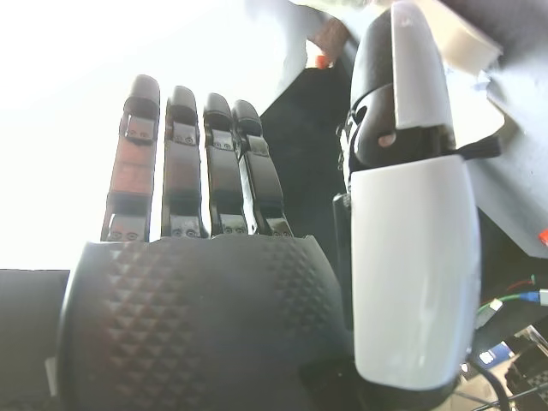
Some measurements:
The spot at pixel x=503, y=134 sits 30.4 cm from the camera.
